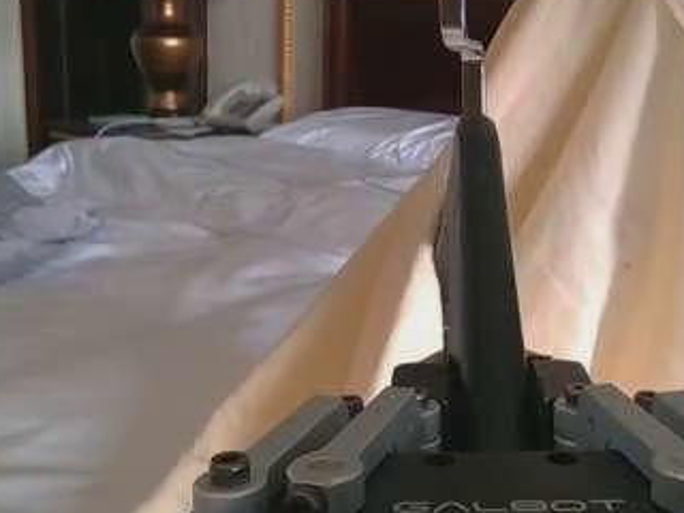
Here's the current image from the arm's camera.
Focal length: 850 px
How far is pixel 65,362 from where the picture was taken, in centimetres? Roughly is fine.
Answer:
77 cm
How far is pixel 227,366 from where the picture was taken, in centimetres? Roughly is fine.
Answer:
76 cm
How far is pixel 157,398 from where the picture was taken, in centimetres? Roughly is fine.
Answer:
70 cm
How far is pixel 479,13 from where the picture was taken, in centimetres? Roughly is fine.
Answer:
206 cm
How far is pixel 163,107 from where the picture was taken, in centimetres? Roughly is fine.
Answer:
264 cm
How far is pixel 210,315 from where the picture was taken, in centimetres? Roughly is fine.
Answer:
88 cm
